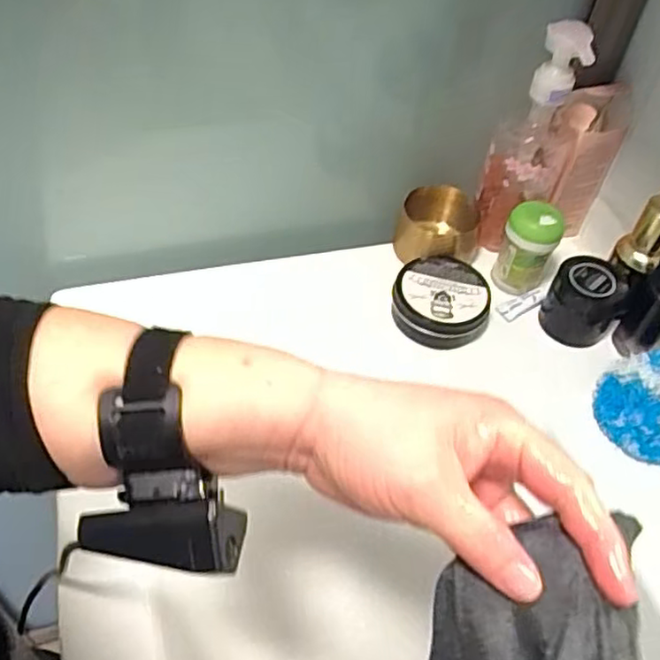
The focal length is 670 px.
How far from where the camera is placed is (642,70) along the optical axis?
0.573 metres

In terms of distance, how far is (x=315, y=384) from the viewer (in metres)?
0.281

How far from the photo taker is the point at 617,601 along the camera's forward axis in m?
0.241

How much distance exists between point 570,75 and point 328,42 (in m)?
0.662

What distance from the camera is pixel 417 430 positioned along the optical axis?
0.257 metres

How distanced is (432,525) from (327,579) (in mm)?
290

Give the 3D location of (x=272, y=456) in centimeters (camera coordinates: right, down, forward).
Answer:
(-2.5, 5.5, 29.0)

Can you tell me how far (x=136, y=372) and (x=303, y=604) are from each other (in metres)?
0.299

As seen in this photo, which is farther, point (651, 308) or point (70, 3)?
point (70, 3)

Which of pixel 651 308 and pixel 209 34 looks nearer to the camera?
pixel 651 308

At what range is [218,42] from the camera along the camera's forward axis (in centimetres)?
118.4

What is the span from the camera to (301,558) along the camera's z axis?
51.1 cm

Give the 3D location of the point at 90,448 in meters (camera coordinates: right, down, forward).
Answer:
(-0.103, 0.051, 0.287)

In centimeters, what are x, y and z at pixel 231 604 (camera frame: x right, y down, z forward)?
(-7.2, 20.2, 49.2)

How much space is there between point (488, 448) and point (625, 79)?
462 mm

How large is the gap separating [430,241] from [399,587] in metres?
0.301

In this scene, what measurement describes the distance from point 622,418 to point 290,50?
3.122 ft

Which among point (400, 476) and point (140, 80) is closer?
point (400, 476)

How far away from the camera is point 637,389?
1.654ft

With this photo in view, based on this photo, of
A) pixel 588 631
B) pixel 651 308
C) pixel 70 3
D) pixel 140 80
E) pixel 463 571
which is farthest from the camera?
pixel 140 80

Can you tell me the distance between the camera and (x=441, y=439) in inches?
10.13

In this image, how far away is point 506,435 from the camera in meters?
0.266

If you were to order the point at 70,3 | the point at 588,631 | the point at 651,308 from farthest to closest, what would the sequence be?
1. the point at 70,3
2. the point at 651,308
3. the point at 588,631
